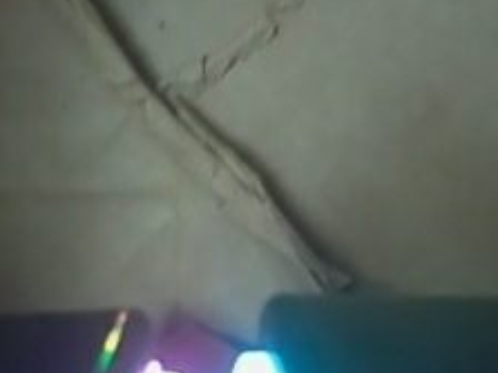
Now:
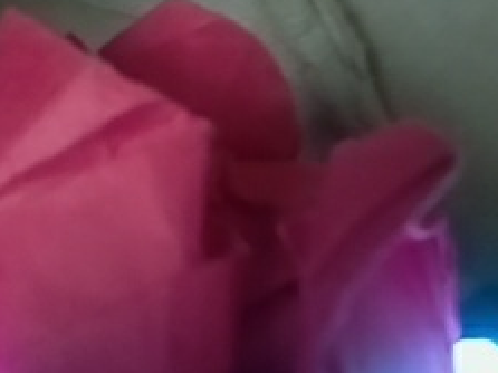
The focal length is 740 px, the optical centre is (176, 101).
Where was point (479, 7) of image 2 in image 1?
[339, 126]
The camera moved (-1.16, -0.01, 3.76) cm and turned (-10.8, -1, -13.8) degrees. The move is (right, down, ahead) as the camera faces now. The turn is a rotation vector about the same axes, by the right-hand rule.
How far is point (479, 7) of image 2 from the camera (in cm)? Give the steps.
Same point in image 1: (339, 126)
Lens distortion: small
With the camera's turn undone = (339, 126) rotated by (10.8, 1, 13.8) degrees = (360, 27)
Parallax in x = 360 − 479 = -119 px
Pixels from centre = 360 − 176 = 184 px
Depth = (focal length × move right − pixels from centre × move ahead) / parallax = (740 × (-1.16) − 184 × 3.76) / (-119) = (-858.4 − 691.84) / (-119) = -1550.24 / (-119) = 13.0 cm
